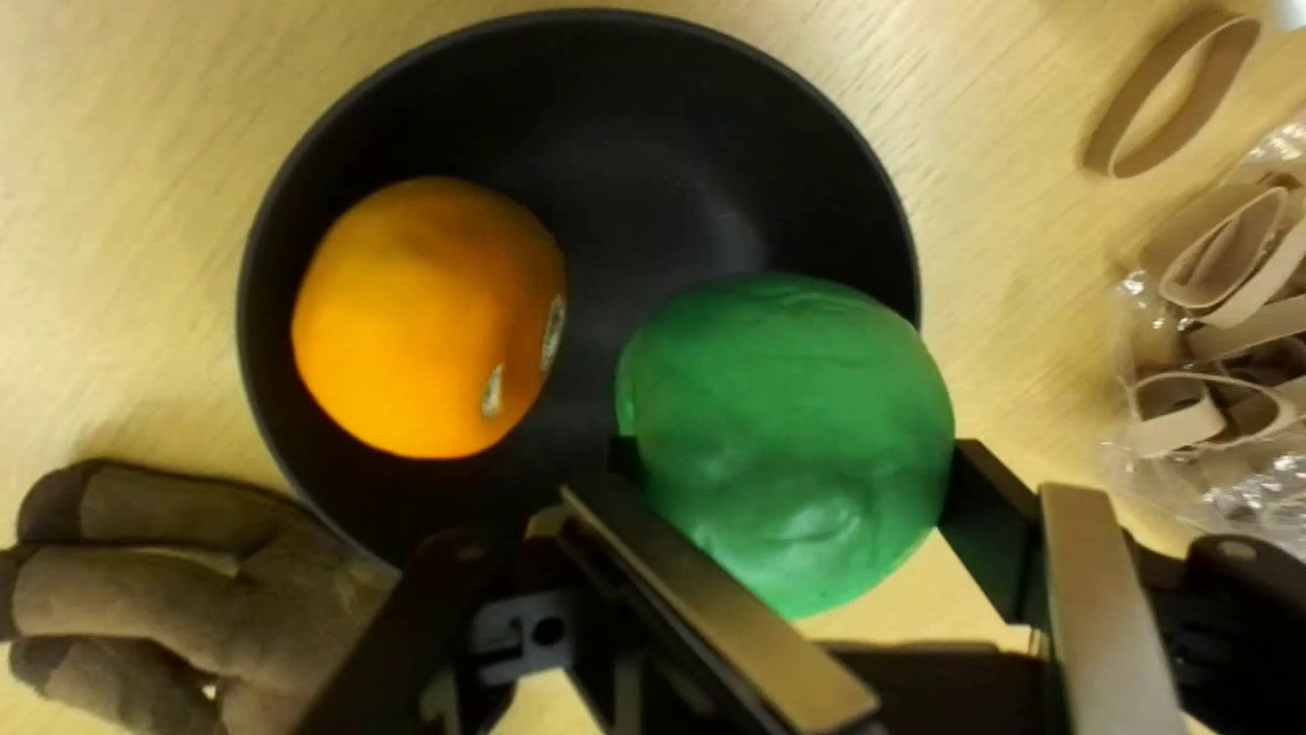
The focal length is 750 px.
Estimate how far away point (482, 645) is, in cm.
10.3
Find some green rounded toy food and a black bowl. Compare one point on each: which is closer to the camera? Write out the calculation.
Green rounded toy food: at (785, 389), depth ≈ 14.5 cm
Black bowl: at (654, 173), depth ≈ 22.9 cm
Depths: 14.5 < 22.9
Closer to the camera: green rounded toy food
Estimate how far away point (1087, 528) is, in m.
0.115
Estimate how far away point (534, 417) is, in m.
0.262
